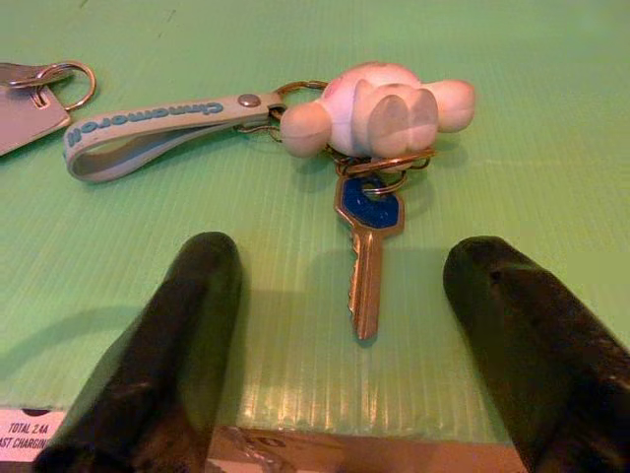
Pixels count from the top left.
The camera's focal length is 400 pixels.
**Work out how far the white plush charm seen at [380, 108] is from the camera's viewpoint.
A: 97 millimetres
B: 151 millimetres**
A

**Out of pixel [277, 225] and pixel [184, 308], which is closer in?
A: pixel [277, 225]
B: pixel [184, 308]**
B

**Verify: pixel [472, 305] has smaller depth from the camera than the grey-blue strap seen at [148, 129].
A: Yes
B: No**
A

